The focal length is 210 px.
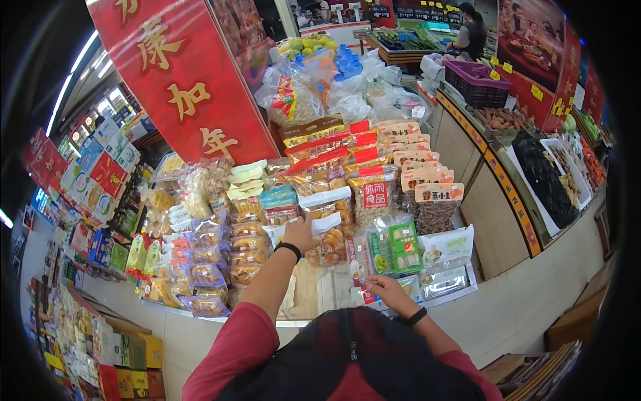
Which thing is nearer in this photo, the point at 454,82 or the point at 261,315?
the point at 261,315

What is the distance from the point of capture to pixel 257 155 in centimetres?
90.4

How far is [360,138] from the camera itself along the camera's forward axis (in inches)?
29.82

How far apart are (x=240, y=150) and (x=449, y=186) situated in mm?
862

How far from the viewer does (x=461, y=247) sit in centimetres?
49.9

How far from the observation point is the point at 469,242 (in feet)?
1.610

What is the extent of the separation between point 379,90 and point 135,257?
5.309 ft

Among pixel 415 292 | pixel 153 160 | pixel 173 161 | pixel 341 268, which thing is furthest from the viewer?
pixel 153 160

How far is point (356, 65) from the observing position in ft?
3.818

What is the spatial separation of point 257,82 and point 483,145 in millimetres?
1278

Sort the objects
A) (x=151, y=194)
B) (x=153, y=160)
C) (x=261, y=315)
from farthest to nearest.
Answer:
(x=153, y=160) > (x=151, y=194) > (x=261, y=315)

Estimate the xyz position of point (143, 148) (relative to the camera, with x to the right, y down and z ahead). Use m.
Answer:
(-2.415, -0.707, 2.206)

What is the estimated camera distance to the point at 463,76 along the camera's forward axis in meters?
0.880

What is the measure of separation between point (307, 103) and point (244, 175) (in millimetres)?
417

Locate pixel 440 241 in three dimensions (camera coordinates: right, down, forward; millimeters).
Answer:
(394, 132, 512)

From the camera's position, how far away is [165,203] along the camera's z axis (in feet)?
2.862

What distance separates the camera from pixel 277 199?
0.797 m

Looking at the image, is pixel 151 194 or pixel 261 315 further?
pixel 151 194

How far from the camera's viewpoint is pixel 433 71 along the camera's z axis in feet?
3.969

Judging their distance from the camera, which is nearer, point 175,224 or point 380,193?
point 380,193

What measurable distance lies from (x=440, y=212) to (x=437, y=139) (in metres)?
1.278

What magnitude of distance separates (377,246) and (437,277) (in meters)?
0.241

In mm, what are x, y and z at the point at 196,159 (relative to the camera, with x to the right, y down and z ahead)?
(-532, -178, 855)
